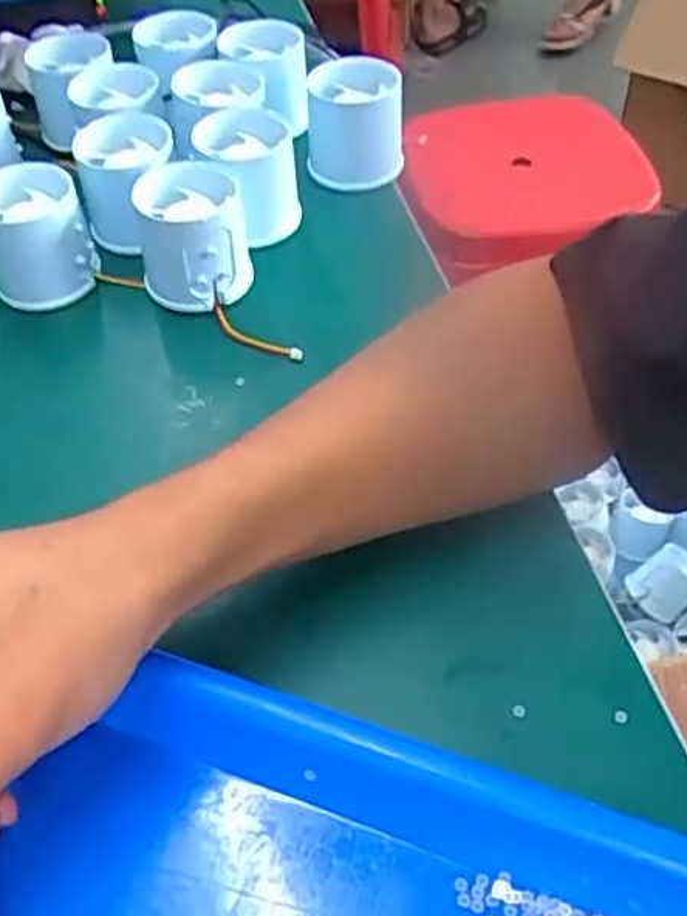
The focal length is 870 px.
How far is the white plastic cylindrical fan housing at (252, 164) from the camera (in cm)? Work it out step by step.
Edge pixels: (221, 110), (295, 233)
Physical size ~ 7.8 cm
Apparent size = sqrt((295 - 221)**2 + (233 - 110)**2) = 144 px
Depth = focal length * physical size / apparent size = 870 * 7.8 / 144 = 47.1 cm
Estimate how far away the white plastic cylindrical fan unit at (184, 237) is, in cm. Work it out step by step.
Edge pixels: (192, 160), (192, 314)
Physical size ~ 7.8 cm
Apparent size = 314 - 160 = 154 px
Depth = focal length * physical size / apparent size = 870 * 7.8 / 154 = 44.1 cm
